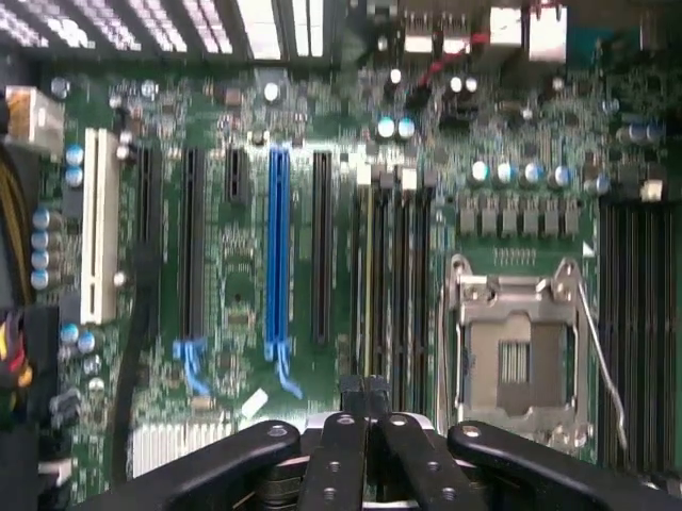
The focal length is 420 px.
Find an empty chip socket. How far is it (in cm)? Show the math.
Position in the image: (516, 356)
Edge pixels: (456, 347), (585, 345)
Apparent size = √((585 - 456)² + (347 - 345)²) = 129 px
Actual size ≈ 6.5 cm
Depth = focal length × actual size / apparent size = 420 × 6.5 / 129 = 21.2 cm
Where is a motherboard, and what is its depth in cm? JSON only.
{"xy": [245, 267], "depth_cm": 20.2}
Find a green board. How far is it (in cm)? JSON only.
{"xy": [319, 129], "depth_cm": 20.5}
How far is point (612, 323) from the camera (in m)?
0.21
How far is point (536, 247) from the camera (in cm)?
20.8
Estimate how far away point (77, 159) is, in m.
0.19
